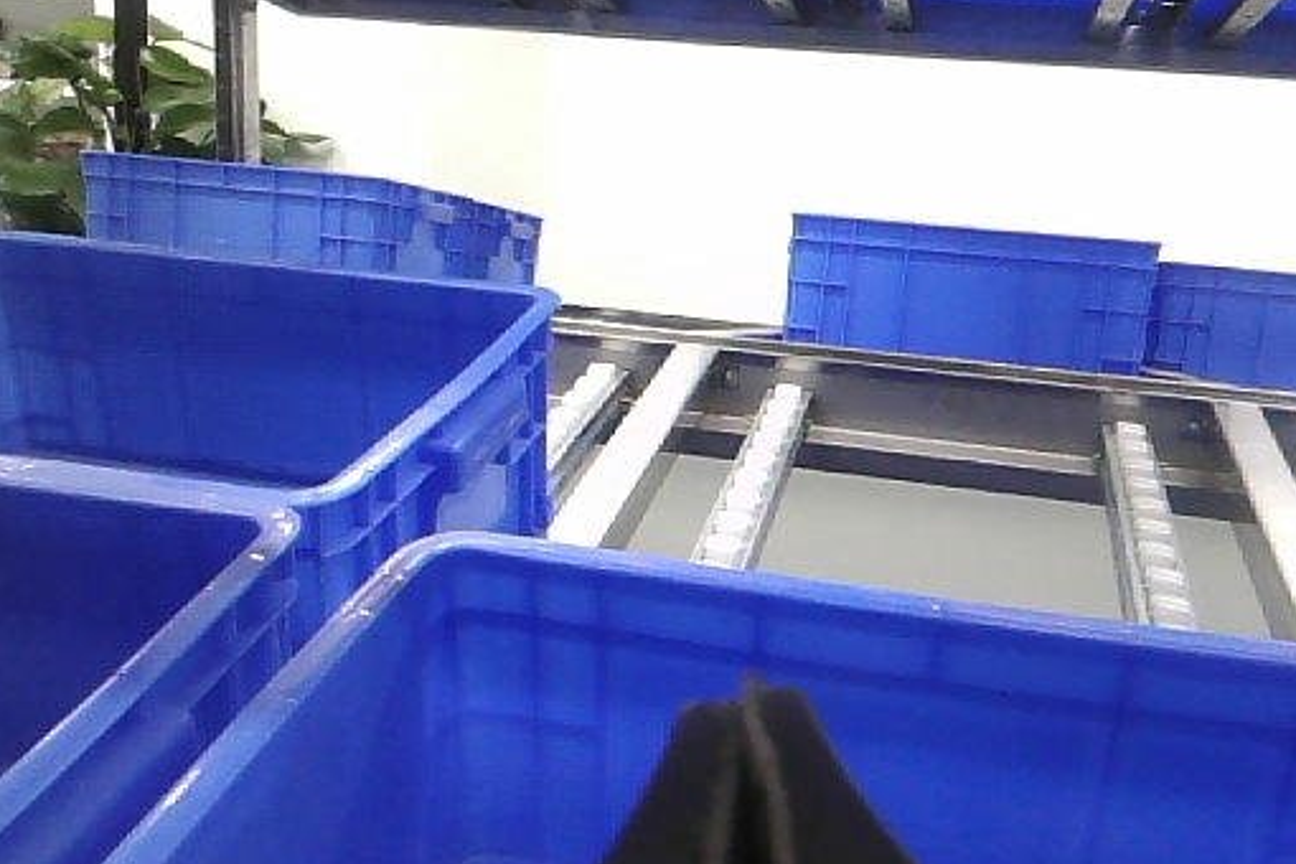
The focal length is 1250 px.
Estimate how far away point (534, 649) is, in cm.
51.8
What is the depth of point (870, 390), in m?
1.16
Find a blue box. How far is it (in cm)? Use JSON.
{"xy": [1017, 298], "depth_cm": 148.2}
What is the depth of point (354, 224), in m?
1.62
